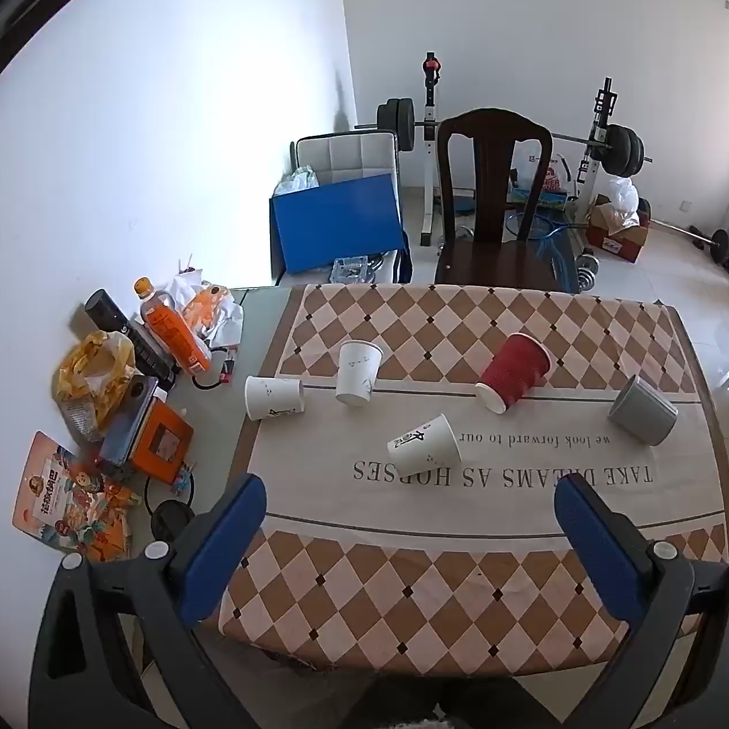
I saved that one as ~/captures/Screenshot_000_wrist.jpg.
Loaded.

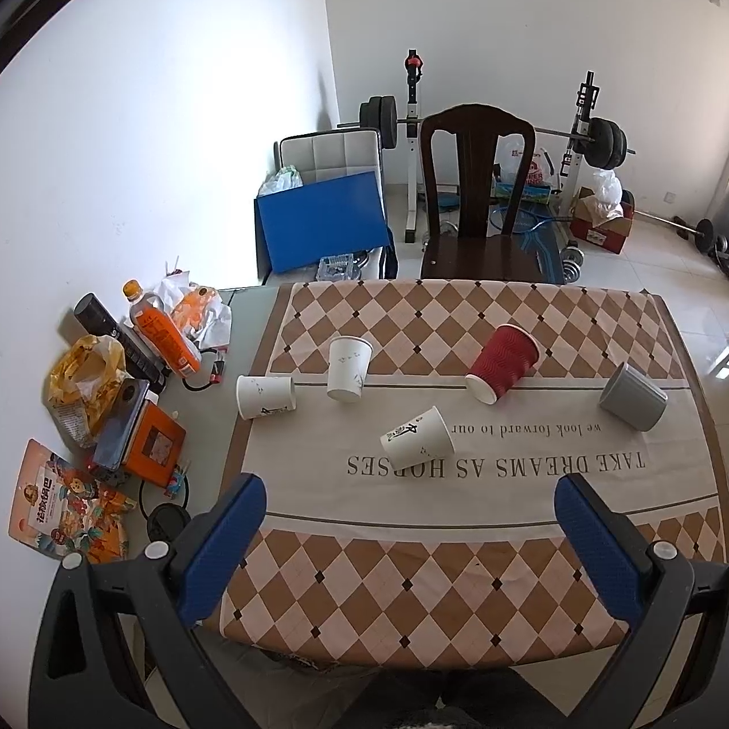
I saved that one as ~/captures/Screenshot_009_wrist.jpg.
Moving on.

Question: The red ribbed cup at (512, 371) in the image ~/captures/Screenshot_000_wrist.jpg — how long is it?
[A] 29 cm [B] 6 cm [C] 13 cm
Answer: [C] 13 cm

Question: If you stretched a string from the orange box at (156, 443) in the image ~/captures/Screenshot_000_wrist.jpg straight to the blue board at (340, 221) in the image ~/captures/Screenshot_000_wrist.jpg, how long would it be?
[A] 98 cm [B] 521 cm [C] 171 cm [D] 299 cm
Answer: [A] 98 cm

